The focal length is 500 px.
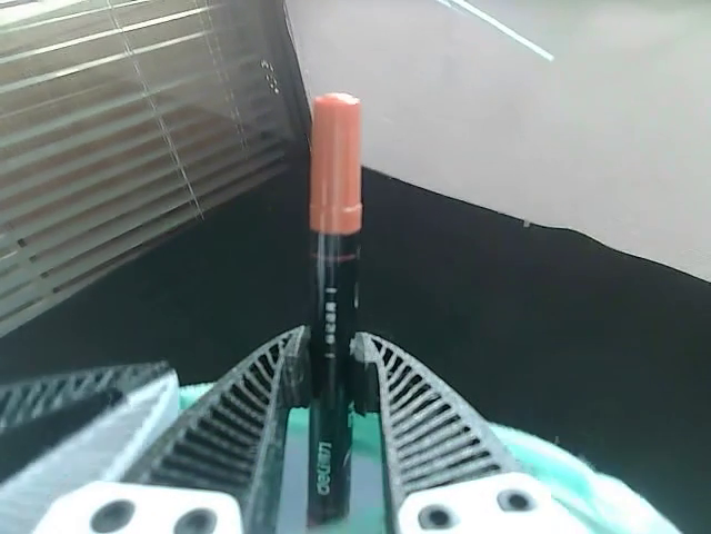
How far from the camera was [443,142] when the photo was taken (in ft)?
1.82

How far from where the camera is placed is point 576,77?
1.276 feet

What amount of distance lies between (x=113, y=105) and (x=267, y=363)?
0.55 meters

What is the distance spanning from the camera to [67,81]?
1.734 ft

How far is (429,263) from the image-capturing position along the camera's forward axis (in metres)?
0.54

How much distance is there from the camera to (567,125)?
0.42 meters

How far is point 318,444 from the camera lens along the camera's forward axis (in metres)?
0.13

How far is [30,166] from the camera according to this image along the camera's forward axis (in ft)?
1.75

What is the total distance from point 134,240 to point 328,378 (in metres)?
0.59

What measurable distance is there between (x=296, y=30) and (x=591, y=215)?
41.6cm

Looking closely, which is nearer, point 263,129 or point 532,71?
point 532,71

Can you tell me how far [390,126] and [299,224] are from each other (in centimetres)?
17.0

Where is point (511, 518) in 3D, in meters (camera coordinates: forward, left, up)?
(0.073, -0.023, -0.037)

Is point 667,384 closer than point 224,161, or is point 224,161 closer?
point 667,384

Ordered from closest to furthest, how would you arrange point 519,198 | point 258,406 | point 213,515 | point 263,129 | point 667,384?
point 213,515 < point 258,406 < point 667,384 < point 519,198 < point 263,129

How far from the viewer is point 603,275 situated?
0.46m

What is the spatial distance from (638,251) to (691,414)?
0.16m

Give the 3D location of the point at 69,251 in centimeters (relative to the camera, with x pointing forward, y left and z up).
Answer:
(59.7, 33.2, 0.9)

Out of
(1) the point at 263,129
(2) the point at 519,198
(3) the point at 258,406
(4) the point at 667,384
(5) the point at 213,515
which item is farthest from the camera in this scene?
(1) the point at 263,129

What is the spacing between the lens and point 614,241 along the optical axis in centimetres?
46.1

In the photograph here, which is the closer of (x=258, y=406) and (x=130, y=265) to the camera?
(x=258, y=406)

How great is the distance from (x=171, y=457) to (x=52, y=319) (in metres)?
0.61

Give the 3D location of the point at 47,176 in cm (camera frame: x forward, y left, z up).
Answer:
(54.9, 33.0, 9.0)
